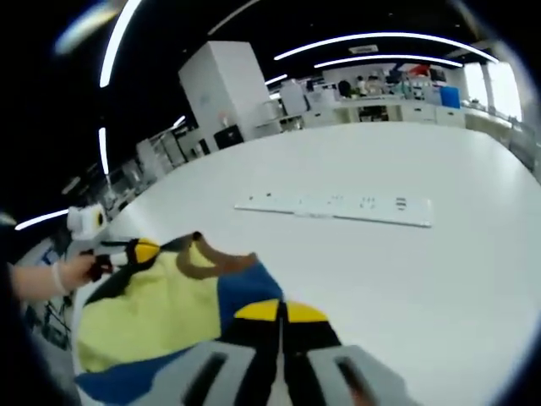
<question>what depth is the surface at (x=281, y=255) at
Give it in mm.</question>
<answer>186 mm.</answer>
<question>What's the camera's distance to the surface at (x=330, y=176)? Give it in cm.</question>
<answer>29.4 cm.</answer>
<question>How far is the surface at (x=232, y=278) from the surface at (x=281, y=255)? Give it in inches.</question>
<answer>2.3 in.</answer>
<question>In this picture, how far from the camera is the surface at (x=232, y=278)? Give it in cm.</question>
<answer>15.6 cm.</answer>
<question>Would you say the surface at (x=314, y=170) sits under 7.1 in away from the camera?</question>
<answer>No.</answer>
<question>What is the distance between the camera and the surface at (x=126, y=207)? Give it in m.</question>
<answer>1.137 m.</answer>
